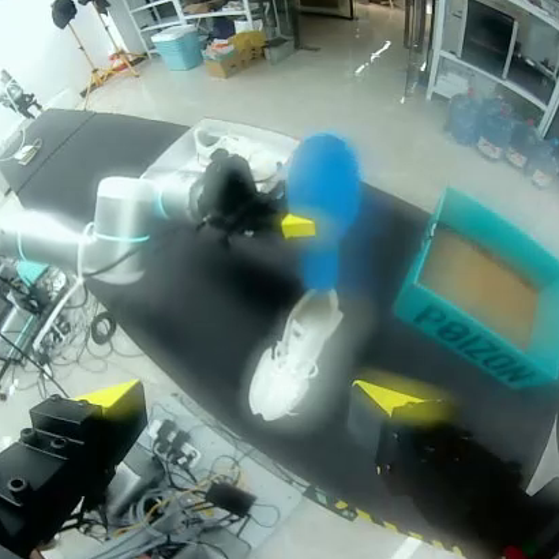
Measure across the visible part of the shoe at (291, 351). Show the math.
Real span ≈ 8.6 cm
Edge pixels: (275, 343), (317, 364)
Span in pixels = sqrt((317 - 275)^2 + (364 - 343)^2) = 47 px
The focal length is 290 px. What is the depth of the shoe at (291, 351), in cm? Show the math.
Depth = focal length * real span / span in pixels = 290 * 8.6 / 47 = 53.1 cm
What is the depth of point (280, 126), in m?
2.100
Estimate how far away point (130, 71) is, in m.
3.551
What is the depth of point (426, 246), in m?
0.469
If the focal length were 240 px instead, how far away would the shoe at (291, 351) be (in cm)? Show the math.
Depth = focal length * real span / span in pixels = 240 * 8.6 / 47 = 43.9 cm
